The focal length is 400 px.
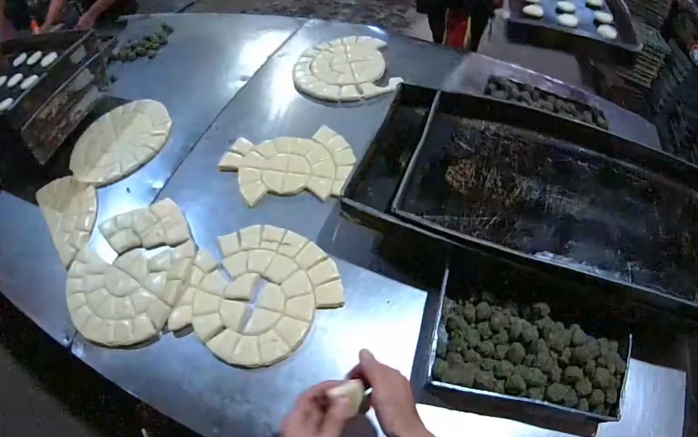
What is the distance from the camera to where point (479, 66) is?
1.100m

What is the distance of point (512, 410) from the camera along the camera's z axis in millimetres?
519

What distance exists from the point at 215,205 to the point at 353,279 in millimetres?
333

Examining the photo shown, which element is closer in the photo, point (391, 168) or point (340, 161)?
point (391, 168)

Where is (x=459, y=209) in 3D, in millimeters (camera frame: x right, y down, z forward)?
(196, -18, 687)

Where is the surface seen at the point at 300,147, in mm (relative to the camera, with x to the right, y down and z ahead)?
(-108, -158, 876)

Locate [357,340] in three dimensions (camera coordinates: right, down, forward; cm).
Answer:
(1.3, 20.2, 64.0)

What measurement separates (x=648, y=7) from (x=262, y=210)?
341.4 cm

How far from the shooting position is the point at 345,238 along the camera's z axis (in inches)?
29.21

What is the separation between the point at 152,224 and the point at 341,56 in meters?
0.695

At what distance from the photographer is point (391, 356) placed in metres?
0.620

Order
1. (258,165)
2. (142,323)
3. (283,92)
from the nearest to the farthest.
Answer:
(142,323) → (258,165) → (283,92)

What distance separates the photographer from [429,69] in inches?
42.75

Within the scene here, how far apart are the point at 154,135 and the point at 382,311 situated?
753 millimetres

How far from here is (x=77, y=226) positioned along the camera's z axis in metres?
0.770

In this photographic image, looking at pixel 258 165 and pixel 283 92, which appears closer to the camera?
pixel 258 165

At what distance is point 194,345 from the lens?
2.039 feet

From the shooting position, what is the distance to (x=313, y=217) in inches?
30.40

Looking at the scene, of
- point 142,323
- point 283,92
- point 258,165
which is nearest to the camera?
point 142,323

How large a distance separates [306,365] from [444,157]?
0.470 metres

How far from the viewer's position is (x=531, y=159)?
755mm

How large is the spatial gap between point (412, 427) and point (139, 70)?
1.329 meters
